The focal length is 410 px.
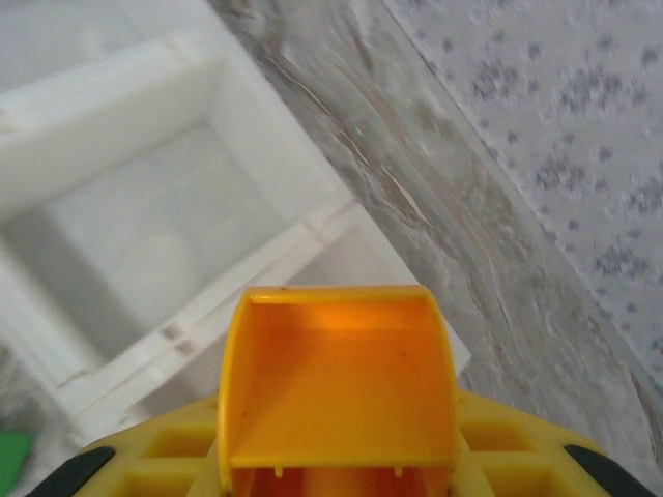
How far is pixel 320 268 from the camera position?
0.298 meters

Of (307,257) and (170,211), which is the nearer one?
(307,257)

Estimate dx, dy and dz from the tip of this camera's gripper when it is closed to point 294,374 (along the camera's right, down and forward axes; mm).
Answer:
(-7, -14, -25)

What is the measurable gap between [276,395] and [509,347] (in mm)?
357

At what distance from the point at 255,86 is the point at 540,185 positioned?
1.097 ft

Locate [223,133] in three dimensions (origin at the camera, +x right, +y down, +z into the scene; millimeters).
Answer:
(-77, -81, 282)

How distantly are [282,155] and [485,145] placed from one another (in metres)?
0.265

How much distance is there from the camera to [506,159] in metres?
0.433

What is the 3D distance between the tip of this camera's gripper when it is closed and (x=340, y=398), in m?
0.032

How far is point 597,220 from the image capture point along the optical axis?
0.409m

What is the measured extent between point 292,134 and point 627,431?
452 mm

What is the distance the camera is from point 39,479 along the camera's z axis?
0.209m

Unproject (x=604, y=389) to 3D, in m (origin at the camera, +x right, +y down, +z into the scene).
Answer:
(0.280, 0.146, 0.413)

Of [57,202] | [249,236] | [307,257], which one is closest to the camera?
[307,257]

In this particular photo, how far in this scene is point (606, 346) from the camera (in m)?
0.431

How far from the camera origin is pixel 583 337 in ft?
1.371

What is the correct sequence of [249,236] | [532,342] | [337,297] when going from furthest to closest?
[532,342]
[249,236]
[337,297]

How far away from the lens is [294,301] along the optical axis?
0.068 meters

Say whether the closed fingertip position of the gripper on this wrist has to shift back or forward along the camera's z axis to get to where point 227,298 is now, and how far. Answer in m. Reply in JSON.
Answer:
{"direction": "forward", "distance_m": 0.100}

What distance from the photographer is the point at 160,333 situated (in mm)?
178

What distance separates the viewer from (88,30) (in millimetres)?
272

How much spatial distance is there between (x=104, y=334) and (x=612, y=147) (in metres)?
0.431

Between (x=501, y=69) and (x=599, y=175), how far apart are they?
0.138 meters

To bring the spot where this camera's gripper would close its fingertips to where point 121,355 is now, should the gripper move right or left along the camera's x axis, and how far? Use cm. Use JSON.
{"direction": "left", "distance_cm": 9.3}

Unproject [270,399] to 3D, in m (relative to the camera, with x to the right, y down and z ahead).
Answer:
(-0.010, 0.024, 0.063)

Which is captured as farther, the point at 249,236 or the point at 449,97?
the point at 449,97

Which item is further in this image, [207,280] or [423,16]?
[423,16]
